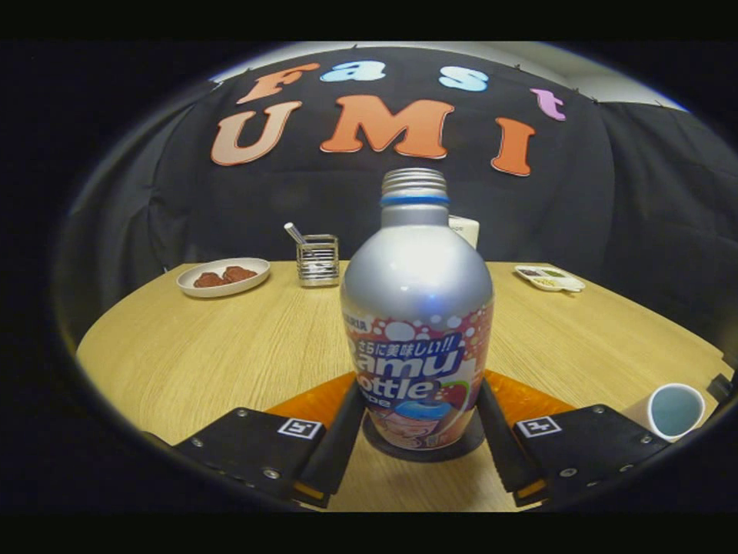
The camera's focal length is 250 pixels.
The dark matt coaster located at [423, 450] is at a depth of 113 mm.
Comparing the surface at [341, 170] and the surface at [570, 353], the more distant object is the surface at [341, 170].
In camera coordinates, the surface at [308, 129] has a depth of 495 mm.
